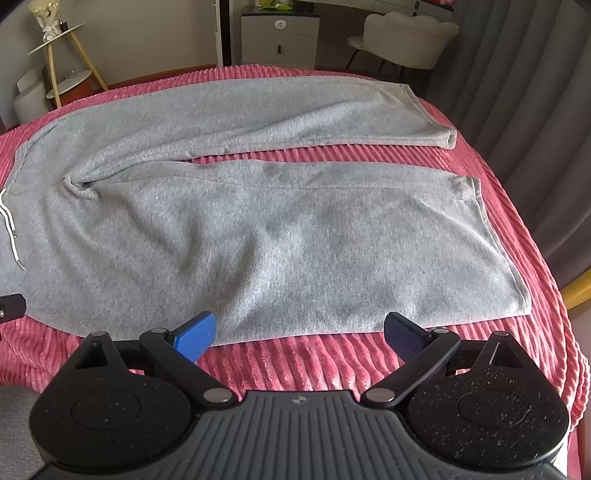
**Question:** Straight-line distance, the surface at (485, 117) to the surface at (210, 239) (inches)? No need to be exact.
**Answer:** Around 48 in.

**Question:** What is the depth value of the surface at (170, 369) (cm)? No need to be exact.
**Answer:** Around 7 cm.

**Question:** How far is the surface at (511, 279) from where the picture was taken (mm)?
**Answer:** Around 270 mm.

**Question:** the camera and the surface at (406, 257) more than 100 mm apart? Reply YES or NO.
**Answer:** YES.

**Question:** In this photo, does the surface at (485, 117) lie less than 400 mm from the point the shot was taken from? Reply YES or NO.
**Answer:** NO.

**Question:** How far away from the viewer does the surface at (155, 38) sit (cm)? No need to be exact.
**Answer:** Around 118 cm.

